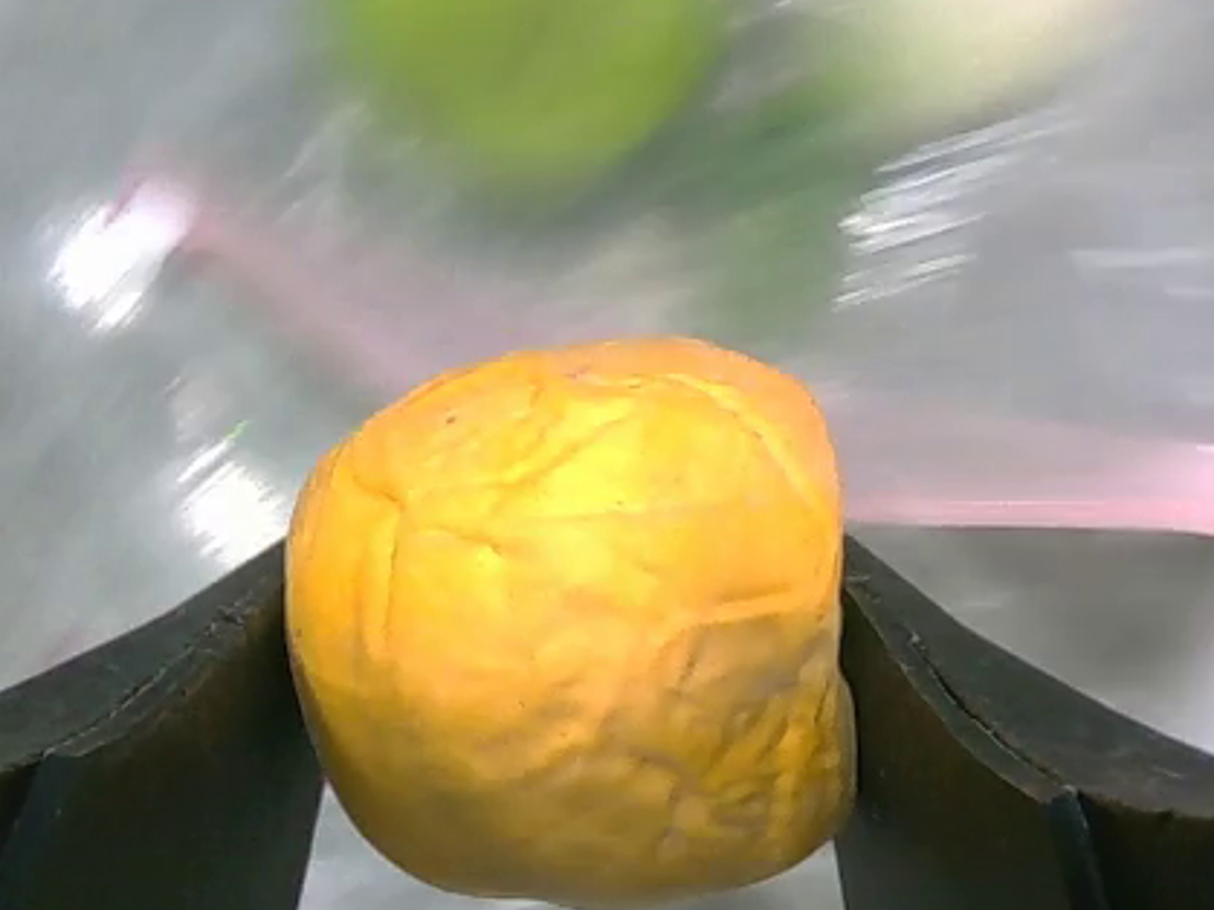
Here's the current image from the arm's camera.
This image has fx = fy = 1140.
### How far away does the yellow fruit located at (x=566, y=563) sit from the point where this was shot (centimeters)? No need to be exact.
10 centimeters

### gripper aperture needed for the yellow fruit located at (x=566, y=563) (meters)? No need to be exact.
0.05 meters

